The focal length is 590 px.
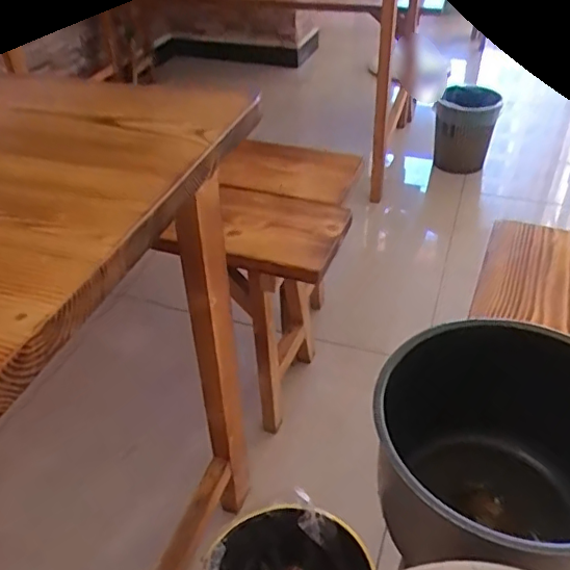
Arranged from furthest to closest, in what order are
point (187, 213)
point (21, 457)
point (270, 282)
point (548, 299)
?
point (21, 457)
point (270, 282)
point (548, 299)
point (187, 213)

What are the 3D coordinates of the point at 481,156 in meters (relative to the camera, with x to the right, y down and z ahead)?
(0.545, -0.357, 1.643)

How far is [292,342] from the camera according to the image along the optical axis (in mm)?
1109

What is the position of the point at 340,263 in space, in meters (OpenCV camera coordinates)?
(0.143, -0.055, 1.523)

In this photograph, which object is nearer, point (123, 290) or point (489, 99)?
point (123, 290)

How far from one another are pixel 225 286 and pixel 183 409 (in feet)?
3.725

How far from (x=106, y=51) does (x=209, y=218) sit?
0.919m

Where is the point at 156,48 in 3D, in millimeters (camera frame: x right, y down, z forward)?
(-337, -621, 1552)

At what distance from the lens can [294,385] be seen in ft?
4.118

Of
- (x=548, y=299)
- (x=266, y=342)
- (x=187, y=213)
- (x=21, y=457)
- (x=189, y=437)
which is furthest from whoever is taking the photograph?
(x=189, y=437)

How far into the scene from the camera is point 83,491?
4.866ft

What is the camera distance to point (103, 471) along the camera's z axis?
5.035 feet

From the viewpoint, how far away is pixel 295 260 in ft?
2.843

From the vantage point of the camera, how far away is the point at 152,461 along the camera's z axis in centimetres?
166.0

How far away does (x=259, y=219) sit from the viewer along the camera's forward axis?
3.168 ft

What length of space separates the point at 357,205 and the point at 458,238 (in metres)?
0.291

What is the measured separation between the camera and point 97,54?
4.329 ft

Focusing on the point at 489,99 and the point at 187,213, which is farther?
the point at 489,99

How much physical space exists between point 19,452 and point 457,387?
100.7 centimetres

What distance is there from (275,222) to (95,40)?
0.657 meters

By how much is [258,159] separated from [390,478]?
23.09 inches

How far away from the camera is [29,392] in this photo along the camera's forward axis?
1287 mm

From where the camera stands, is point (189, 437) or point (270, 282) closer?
point (270, 282)
